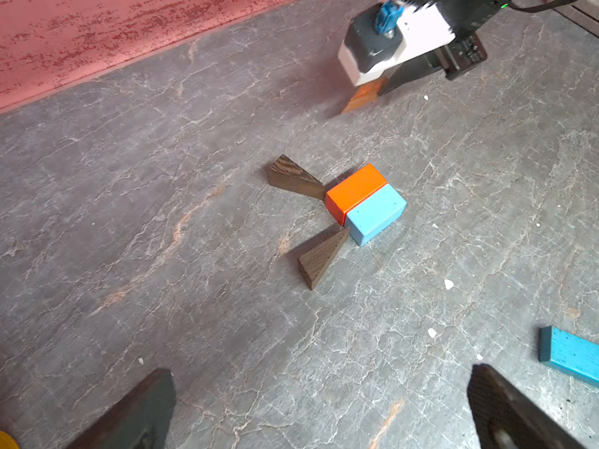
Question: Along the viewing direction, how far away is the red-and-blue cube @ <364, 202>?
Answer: Approximately 29.9 cm.

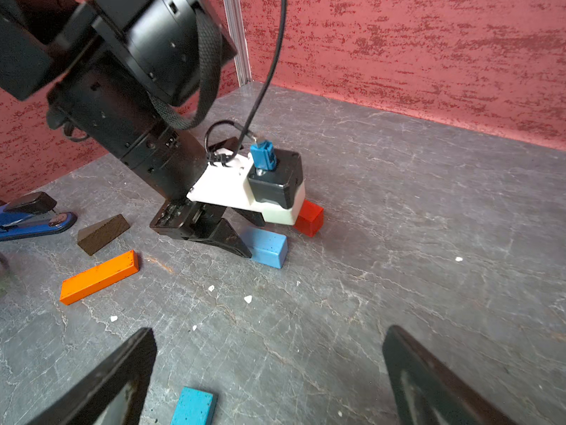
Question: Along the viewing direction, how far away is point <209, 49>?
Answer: Approximately 14.1 cm.

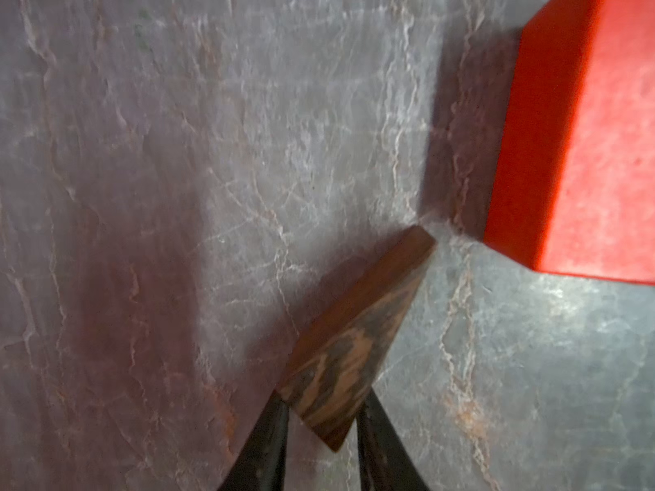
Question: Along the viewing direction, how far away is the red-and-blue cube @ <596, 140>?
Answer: Approximately 5.6 cm.

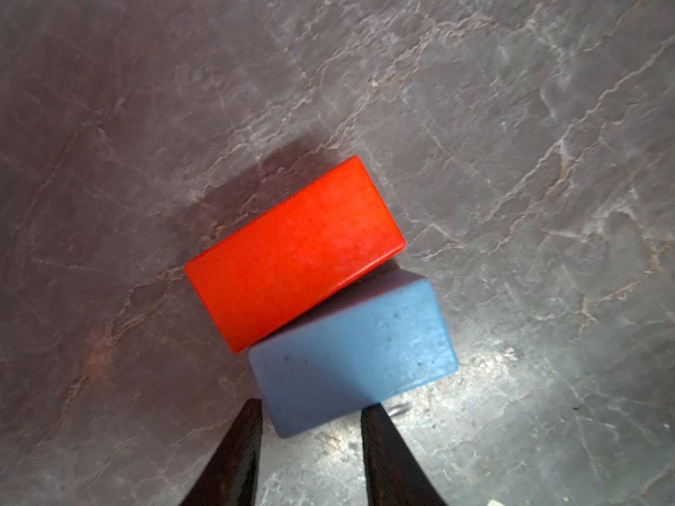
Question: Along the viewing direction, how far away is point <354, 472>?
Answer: Approximately 11.5 cm.

